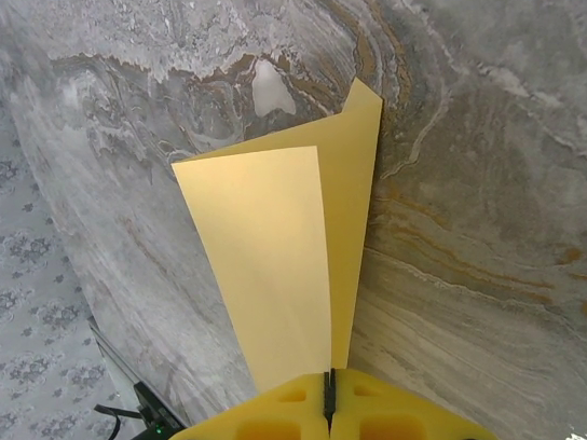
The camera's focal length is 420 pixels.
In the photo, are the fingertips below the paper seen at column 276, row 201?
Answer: Yes.
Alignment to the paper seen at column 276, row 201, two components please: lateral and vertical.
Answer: 15 millimeters left and 29 millimeters up in the gripper's frame.
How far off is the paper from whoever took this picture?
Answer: Around 120 millimeters.
